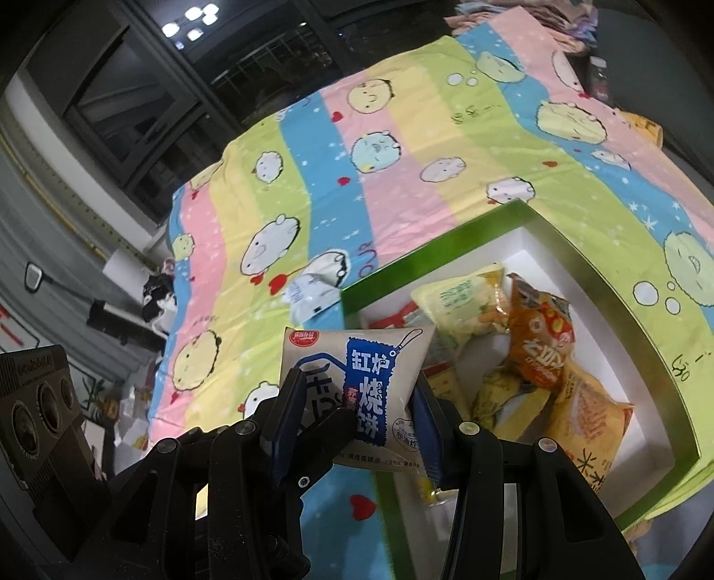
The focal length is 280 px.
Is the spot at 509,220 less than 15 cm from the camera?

No

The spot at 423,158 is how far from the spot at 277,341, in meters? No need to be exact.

Estimated: 0.41 m.

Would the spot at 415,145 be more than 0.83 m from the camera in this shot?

No

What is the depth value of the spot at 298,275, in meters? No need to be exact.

Close to 0.44 m.

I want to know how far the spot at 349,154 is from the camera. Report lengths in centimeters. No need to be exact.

It's about 52 cm away.

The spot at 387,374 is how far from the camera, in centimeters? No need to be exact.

11 cm from the camera.

